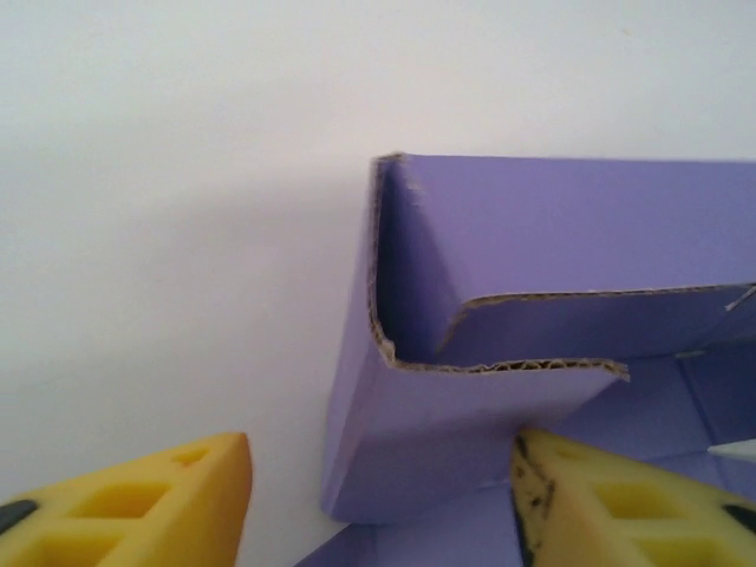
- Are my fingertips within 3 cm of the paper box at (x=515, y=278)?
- Nope.
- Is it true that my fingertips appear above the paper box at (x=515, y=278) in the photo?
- Nope.
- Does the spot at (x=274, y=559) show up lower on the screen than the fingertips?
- Yep.
